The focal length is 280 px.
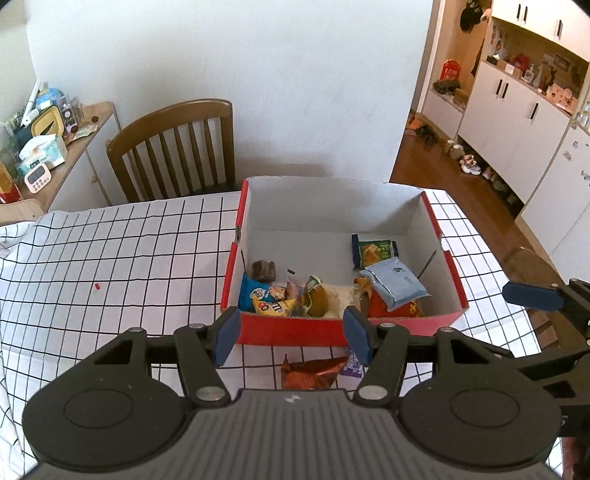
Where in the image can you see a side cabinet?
[79,148]

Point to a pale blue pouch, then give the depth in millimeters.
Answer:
[395,283], 316 millimeters

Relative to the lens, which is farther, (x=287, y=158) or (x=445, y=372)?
(x=287, y=158)

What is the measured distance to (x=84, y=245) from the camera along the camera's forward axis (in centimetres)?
42.9

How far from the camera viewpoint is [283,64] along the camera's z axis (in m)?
0.878

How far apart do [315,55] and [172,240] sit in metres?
0.873

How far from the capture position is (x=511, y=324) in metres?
0.360

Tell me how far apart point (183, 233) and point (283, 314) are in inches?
10.04

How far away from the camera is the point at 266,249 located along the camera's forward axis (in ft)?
1.457

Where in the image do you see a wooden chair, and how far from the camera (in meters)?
[171,115], 0.766 meters

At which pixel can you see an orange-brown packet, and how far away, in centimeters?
[308,373], 27.5 centimeters

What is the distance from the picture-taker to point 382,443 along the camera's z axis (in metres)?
0.042

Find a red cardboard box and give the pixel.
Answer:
(295, 331)

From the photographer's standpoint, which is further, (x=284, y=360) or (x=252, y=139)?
(x=252, y=139)

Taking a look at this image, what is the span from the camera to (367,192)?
16.04 inches

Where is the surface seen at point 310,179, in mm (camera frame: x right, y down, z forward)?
(26, -96, 393)

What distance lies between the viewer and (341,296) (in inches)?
13.80

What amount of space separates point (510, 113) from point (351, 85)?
5.040 ft

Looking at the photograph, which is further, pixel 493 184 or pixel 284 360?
pixel 493 184

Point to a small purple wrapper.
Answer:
[352,364]

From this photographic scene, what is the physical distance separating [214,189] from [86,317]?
786mm

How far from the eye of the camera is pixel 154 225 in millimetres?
467

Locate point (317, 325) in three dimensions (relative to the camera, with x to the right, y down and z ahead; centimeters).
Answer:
(2.6, 8.1, 27.1)
